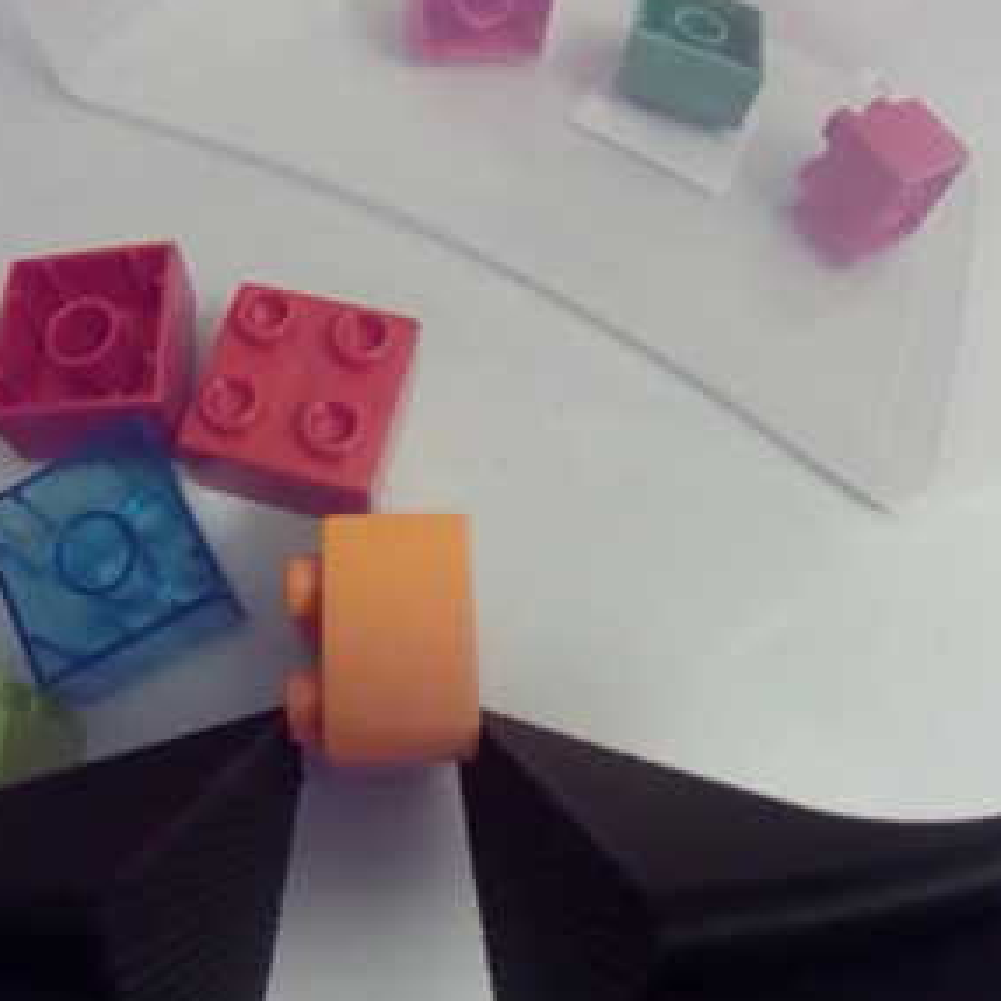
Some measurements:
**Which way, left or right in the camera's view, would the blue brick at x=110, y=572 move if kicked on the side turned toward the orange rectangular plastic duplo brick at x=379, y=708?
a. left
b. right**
a

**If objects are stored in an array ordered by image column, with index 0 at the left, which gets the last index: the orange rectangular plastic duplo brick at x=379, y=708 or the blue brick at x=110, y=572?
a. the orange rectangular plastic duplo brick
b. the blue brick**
a

